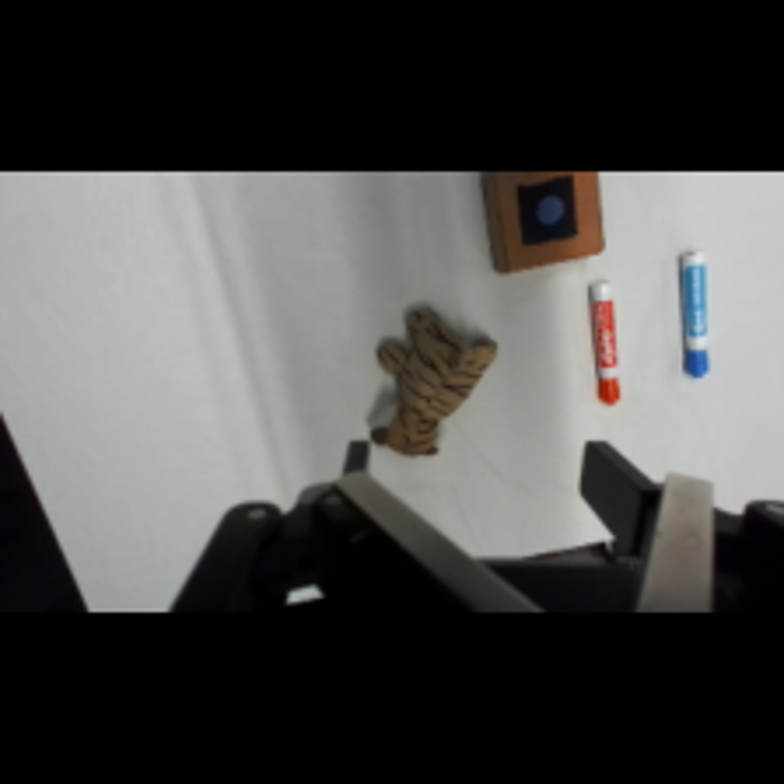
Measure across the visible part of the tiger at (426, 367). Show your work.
Actual size ≈ 14.1 cm
Edge pixels: (380, 441), (453, 326)
Apparent size = √((453 − 380)² + (441 − 326)²) = 136 px
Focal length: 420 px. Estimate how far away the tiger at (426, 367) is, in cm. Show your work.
Distance from the camera = focal length × actual size / apparent size = 420 × 14.1 / 136 = 43.5 cm
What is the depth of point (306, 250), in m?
0.40
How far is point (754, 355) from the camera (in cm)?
44.5
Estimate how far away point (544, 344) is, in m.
0.43
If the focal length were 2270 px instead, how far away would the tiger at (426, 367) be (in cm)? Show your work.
Distance from the camera = focal length × actual size / apparent size = 2270 × 14.1 / 136 = 235.3 cm
